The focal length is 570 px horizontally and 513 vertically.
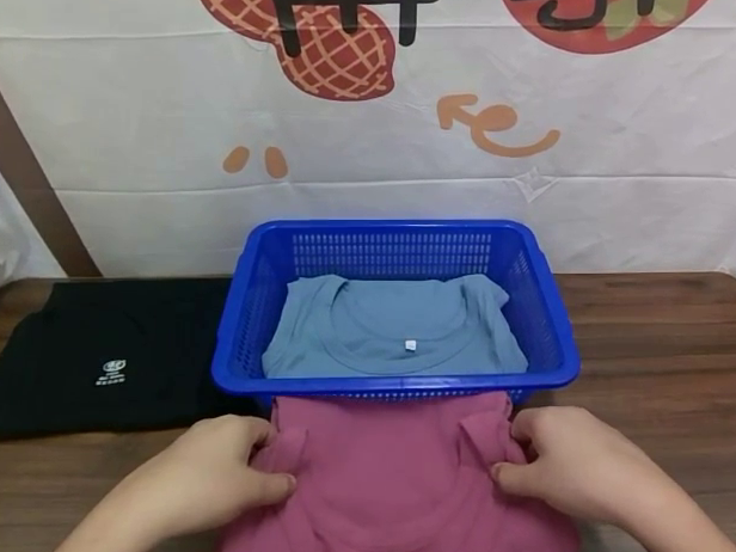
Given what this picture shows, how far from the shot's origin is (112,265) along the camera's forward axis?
2.579 feet

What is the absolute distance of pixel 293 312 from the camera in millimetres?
701

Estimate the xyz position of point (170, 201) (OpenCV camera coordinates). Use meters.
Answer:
(-0.230, -0.099, 0.688)

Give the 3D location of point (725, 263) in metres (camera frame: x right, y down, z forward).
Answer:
(0.513, -0.019, 0.788)

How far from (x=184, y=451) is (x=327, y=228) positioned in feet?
1.262

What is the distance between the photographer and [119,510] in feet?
1.264

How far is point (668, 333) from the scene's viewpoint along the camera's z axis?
2.362ft

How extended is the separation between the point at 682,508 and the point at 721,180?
1.616 ft

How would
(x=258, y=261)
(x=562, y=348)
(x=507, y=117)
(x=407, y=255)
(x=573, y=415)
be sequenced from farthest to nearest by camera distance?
1. (x=407, y=255)
2. (x=258, y=261)
3. (x=507, y=117)
4. (x=562, y=348)
5. (x=573, y=415)

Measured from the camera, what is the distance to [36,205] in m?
0.703

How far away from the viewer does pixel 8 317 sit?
0.749m

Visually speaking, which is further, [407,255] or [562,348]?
[407,255]

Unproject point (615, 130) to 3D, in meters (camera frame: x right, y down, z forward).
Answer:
(0.288, -0.188, 0.634)

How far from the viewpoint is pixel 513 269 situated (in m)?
0.706

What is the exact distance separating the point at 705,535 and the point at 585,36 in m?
0.489

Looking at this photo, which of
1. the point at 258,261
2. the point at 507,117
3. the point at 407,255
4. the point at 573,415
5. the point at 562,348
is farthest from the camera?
the point at 407,255

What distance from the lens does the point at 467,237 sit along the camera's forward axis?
74.5 centimetres

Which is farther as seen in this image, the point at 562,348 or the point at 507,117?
the point at 507,117

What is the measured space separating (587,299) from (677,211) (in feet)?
0.573

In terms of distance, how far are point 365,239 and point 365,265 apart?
3.8cm

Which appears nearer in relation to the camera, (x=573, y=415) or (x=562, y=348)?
(x=573, y=415)

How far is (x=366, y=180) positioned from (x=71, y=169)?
1.061ft

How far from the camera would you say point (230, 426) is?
1.460 ft
